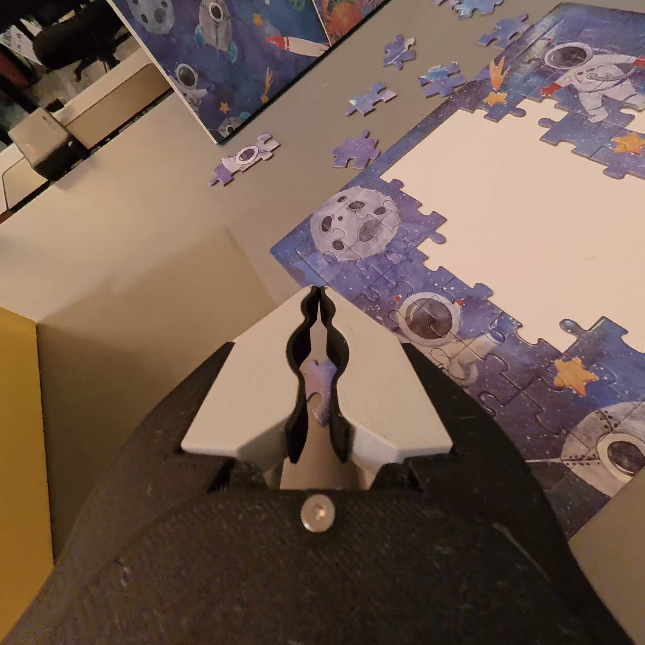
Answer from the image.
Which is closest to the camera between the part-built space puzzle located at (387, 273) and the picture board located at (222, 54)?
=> part-built space puzzle
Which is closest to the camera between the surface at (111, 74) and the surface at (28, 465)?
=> surface at (28, 465)
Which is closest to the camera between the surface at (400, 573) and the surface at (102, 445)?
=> surface at (400, 573)
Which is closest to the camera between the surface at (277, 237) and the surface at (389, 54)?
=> surface at (277, 237)
